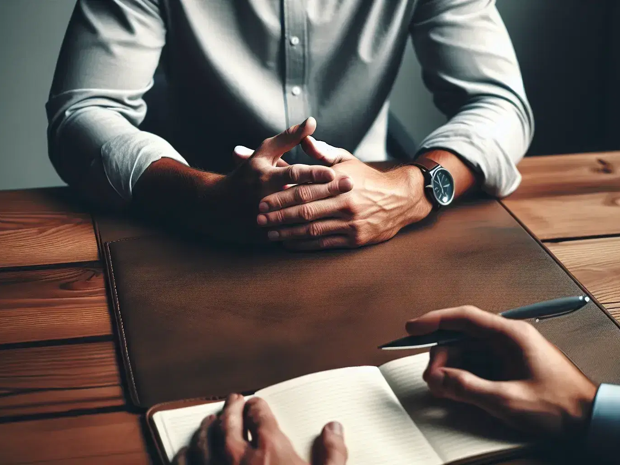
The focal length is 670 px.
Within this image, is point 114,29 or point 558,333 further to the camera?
point 114,29

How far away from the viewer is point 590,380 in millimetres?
570

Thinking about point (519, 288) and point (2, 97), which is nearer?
point (519, 288)

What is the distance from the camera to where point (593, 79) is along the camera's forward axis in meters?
2.53

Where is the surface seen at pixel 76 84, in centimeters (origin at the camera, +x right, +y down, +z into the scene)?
(-40, -26, 117)

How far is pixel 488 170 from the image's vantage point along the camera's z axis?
3.39 feet

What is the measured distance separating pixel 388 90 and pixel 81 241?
30.7 inches

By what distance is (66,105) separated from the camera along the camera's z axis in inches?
45.4

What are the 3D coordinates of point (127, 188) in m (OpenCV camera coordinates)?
(-0.27, -0.07, 1.02)

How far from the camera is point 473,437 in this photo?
54cm

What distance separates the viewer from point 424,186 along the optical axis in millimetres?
1008

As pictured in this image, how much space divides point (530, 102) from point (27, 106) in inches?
70.5

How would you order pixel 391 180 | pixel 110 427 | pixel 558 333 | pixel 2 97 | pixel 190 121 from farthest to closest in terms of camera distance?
1. pixel 2 97
2. pixel 190 121
3. pixel 391 180
4. pixel 558 333
5. pixel 110 427

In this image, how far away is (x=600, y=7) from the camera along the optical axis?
2419 millimetres

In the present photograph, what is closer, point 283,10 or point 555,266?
point 555,266

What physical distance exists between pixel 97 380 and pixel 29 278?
9.7 inches

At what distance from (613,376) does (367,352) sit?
0.23m

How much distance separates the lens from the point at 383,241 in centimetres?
92

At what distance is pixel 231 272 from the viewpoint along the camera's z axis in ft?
2.73

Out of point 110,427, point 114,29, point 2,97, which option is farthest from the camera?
point 2,97

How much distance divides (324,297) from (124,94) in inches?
24.9

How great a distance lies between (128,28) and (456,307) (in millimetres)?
842

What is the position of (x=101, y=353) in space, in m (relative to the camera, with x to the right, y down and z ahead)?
(-0.21, 0.12, 0.69)
